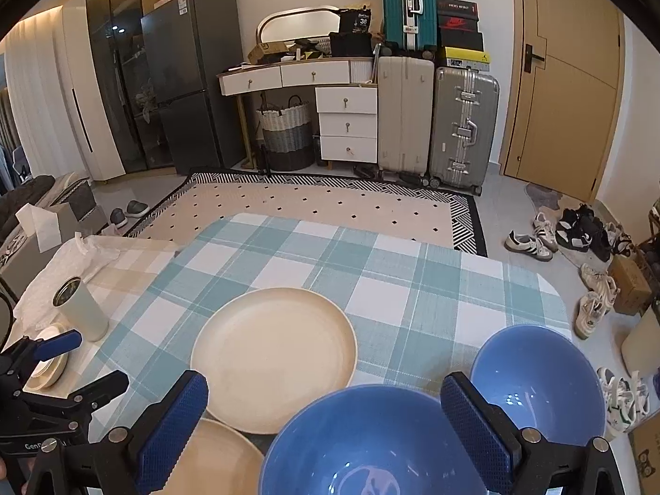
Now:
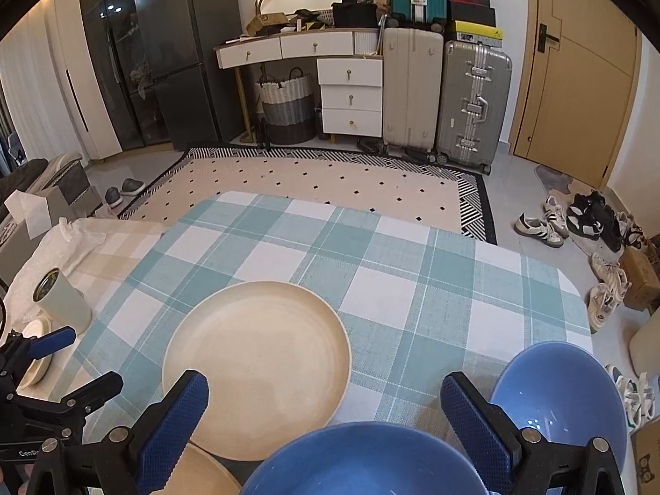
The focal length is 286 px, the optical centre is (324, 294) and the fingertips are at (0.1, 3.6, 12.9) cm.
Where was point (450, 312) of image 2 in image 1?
[440, 311]
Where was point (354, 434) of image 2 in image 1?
[359, 400]
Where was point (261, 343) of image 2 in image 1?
[278, 339]
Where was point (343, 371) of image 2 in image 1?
[349, 362]
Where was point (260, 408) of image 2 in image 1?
[277, 392]
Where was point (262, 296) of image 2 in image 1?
[278, 300]
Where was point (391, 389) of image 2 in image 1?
[391, 374]
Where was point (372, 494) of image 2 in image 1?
[379, 459]
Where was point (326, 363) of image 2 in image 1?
[335, 355]
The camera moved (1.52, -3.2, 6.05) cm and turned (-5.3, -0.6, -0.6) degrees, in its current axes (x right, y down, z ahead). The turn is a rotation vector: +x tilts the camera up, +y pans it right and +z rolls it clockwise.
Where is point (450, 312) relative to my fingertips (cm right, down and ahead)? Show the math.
Same point in image 1: (440, 311)
Lens distortion: small
Corrected for the turn = (440, 311) rotated by (5.3, 0.6, 0.6) degrees = (443, 286)
Shift in y = 286 - 312 = -26 px
Pixels from centre = 286 - 294 = -8 px
Depth = (focal length × move down - pixels from centre × move ahead) / shift = (286 × (-3.2) - (-8) × 6.05) / (-26) = (-915.2 - (-48.4)) / (-26) = -866.8 / (-26) = 33.3 cm
Right of the camera ≈ 15.9 cm
Down from the camera ≈ 2.3 cm
Offset = (right, down, depth) - fingertips = (15.9, 2.3, 33.3) - (0.1, 3.6, 12.9) = (15.8, -1.3, 20.4) cm
Would the fingertips close on that exact spot? no
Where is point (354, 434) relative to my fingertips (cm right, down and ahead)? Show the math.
Same point in image 1: (359, 400)
Lens distortion: too large to triangulate
Depth ≈ 18.2 cm
Right of the camera ≈ 2.1 cm
Down from the camera ≈ 9.8 cm
Offset = (right, down, depth) - fingertips = (2.1, 9.8, 18.2) - (0.1, 3.6, 12.9) = (2.0, 6.2, 5.3) cm
Would the fingertips close on that exact spot? no
